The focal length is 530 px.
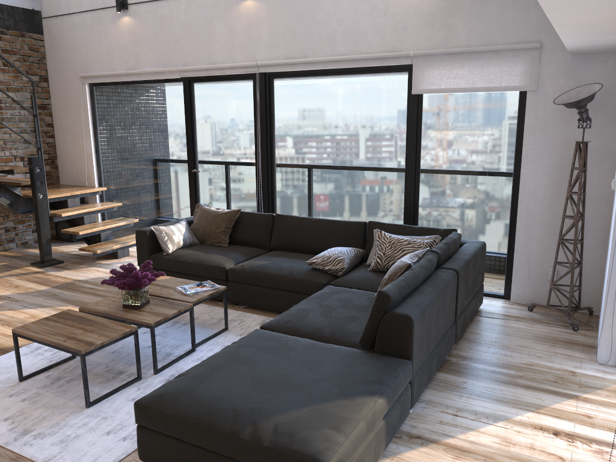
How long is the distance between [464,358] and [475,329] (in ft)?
1.79

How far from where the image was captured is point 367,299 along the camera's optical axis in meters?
3.65

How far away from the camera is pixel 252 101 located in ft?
18.5

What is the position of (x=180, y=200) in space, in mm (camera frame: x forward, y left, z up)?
(6386, 1523, 469)

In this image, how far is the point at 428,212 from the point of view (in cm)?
497

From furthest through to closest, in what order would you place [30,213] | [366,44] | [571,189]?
[30,213], [366,44], [571,189]

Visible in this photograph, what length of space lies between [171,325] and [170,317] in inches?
30.9

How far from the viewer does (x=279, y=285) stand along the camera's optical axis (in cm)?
434

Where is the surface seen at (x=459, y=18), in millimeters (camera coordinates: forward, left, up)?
(4432, -1257, 1830)

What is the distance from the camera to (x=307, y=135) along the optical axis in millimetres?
5419

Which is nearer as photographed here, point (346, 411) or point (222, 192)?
point (346, 411)

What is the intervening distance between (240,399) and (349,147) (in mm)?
3355

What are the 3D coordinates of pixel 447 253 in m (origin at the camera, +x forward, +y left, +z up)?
(3.83, -1.00, -0.10)

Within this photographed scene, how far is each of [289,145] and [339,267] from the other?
1.83 m

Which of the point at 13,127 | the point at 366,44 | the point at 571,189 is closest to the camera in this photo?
the point at 571,189

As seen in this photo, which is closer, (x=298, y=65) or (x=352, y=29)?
(x=352, y=29)

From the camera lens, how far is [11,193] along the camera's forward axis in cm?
621

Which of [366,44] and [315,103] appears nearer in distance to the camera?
[366,44]

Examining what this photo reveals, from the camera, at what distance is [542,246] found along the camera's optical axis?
176 inches

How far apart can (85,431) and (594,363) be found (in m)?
3.14

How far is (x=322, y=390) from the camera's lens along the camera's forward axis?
2434 millimetres

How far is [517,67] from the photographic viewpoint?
428 cm

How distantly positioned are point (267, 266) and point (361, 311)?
130cm
